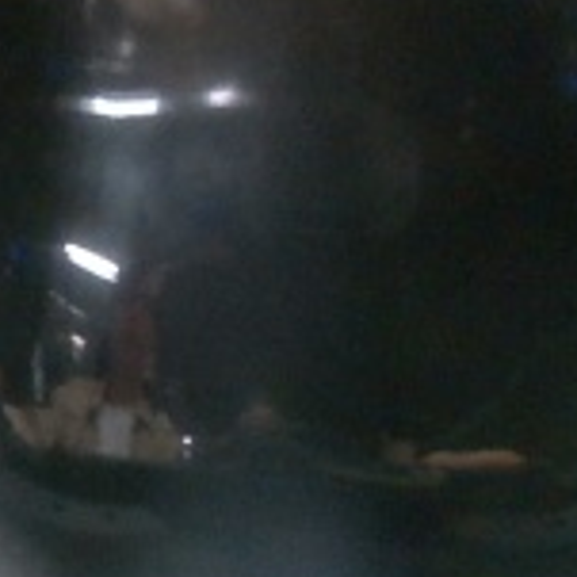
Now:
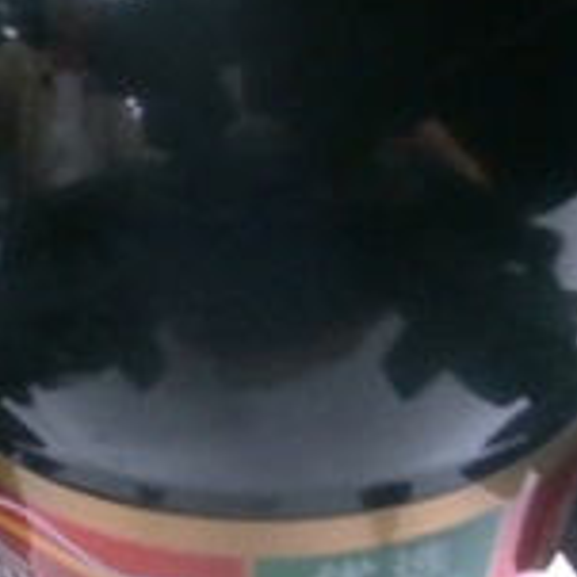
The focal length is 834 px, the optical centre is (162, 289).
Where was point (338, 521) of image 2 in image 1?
out of view
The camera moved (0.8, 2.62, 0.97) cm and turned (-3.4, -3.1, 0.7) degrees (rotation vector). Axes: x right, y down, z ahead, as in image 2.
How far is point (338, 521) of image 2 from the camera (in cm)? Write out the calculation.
In image 1: out of view, so can't triangulate
Depth by eye: about 6.2 cm
